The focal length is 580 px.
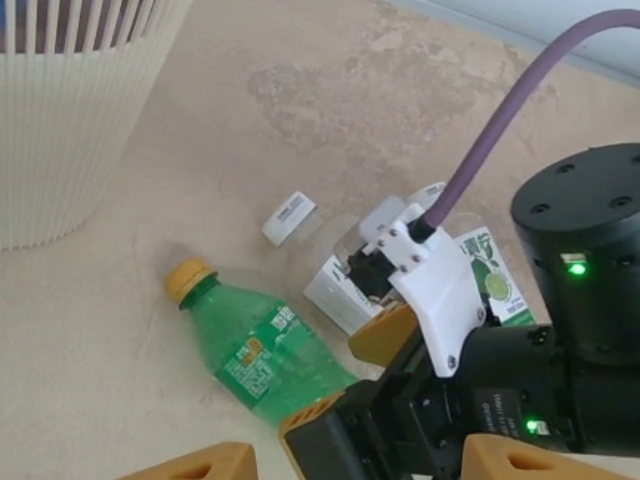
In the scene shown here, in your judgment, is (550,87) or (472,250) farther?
(550,87)

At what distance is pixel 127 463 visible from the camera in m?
0.33

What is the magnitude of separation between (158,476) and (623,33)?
35.58 inches

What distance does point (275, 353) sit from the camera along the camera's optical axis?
33.2cm

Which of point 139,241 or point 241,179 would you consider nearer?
point 139,241

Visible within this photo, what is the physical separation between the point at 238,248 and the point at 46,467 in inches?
6.99

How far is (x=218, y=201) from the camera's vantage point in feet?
1.38

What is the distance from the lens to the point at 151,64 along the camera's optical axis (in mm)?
233

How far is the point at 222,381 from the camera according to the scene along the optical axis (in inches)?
13.56

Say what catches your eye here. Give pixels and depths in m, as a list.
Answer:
- bin [16,65]: 0.200 m

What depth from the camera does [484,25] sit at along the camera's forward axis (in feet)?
2.14

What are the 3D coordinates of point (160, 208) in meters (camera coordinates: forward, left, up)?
(0.399, 0.108, 0.021)

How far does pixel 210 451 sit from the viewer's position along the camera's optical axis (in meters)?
0.09

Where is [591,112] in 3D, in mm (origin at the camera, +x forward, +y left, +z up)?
(685, -331, 155)

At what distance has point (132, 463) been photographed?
33.1 centimetres

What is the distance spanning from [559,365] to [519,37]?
1.848 feet

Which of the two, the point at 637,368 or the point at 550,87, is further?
the point at 550,87

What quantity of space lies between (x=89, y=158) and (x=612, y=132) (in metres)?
0.63
